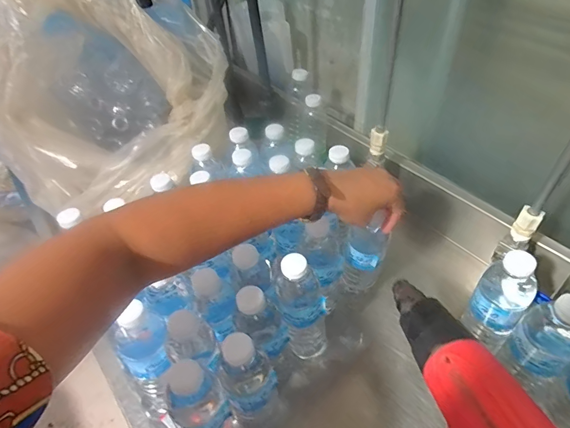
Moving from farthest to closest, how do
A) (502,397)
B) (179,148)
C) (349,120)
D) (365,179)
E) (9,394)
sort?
(349,120) > (179,148) > (365,179) > (502,397) > (9,394)

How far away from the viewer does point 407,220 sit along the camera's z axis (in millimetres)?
776

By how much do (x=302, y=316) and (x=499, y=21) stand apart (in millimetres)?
696

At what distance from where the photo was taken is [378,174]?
445 millimetres

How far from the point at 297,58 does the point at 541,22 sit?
537 mm

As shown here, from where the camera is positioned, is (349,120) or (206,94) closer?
(206,94)

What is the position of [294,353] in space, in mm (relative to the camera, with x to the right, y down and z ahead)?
(14, 211, 583)

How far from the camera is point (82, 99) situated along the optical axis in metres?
0.812

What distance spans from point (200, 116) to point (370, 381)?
544 millimetres

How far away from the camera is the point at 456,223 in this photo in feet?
2.334

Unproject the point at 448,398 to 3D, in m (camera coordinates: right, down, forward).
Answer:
(0.144, 0.163, 0.340)

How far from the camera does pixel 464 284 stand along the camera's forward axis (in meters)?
0.640

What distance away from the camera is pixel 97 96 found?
0.820m

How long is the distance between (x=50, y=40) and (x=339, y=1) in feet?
1.938

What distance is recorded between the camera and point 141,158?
0.698 metres

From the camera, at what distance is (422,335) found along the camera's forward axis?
15.48 inches

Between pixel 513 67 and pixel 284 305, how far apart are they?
2.226 feet

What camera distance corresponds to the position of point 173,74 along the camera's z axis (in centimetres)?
70.2

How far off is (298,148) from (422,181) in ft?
0.908

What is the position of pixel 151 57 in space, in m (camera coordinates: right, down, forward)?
(-0.250, -0.293, 0.721)

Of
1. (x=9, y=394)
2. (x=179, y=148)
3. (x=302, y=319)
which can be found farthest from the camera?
(x=179, y=148)

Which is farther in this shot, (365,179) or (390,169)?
(390,169)

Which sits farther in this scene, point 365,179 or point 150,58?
point 150,58
